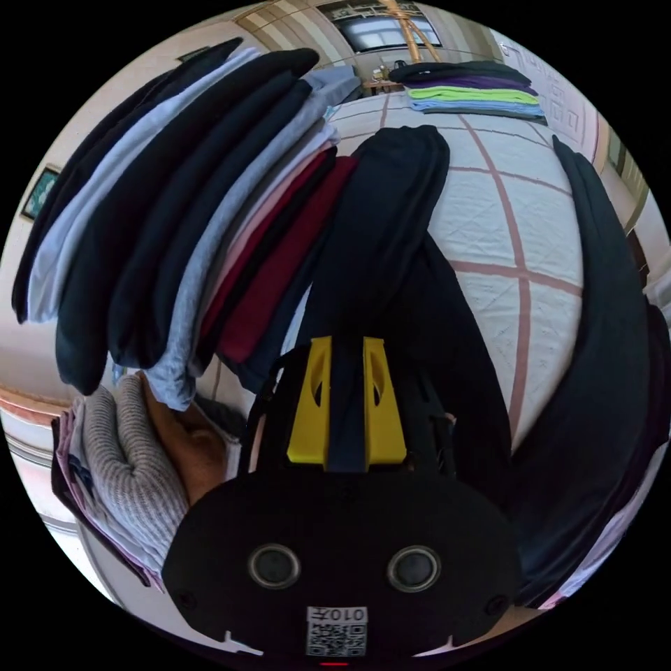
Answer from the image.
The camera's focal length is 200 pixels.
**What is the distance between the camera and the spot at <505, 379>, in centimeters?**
13.8 centimeters

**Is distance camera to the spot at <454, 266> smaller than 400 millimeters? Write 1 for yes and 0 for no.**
1

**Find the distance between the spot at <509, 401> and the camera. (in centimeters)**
13.3 centimeters

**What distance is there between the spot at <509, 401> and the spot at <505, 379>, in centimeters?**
2.1 centimeters

